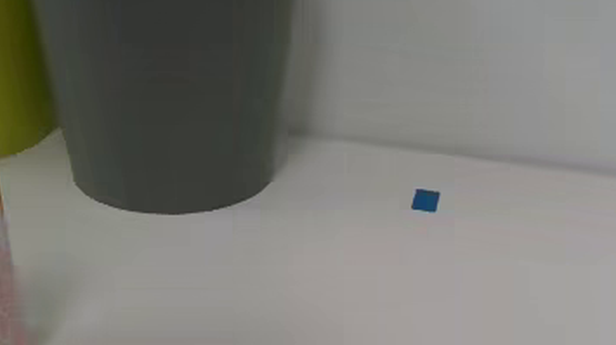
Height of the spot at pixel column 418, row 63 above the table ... 78 mm.
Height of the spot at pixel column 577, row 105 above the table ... 57 mm.
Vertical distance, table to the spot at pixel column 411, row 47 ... 90 mm.
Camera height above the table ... 221 mm.
